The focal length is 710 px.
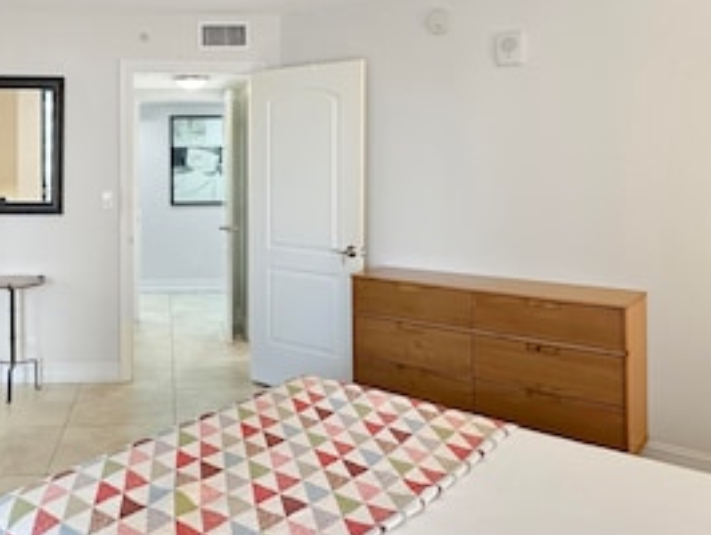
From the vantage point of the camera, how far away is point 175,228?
792 cm

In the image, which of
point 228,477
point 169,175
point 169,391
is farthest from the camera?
point 169,175

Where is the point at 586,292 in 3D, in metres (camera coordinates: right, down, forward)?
(1.05, 0.09, 3.77)

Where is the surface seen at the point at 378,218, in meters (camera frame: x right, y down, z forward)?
(0.10, -0.32, 4.41)

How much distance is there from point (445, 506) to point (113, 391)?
302 cm

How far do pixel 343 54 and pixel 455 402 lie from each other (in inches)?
83.5

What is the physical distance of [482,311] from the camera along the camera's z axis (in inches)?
148

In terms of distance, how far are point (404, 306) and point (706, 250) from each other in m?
1.37

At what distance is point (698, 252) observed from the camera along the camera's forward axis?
12.1 ft

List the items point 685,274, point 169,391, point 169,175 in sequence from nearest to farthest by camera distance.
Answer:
1. point 685,274
2. point 169,391
3. point 169,175

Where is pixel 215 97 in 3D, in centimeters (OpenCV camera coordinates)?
(-150, -181, 720)

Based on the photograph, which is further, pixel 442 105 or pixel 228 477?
pixel 442 105

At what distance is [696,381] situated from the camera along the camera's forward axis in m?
3.75

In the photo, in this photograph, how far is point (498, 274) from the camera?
4118mm

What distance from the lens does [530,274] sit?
4058mm

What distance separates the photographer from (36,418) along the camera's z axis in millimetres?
3821

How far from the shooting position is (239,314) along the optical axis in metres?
6.07

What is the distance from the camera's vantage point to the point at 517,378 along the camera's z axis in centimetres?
371

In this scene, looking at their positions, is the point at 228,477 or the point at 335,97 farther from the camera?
the point at 335,97

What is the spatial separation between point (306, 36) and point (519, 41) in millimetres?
1325

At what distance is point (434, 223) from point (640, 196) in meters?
1.03

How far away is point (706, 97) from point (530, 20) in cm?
88

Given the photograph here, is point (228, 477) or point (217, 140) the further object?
point (217, 140)
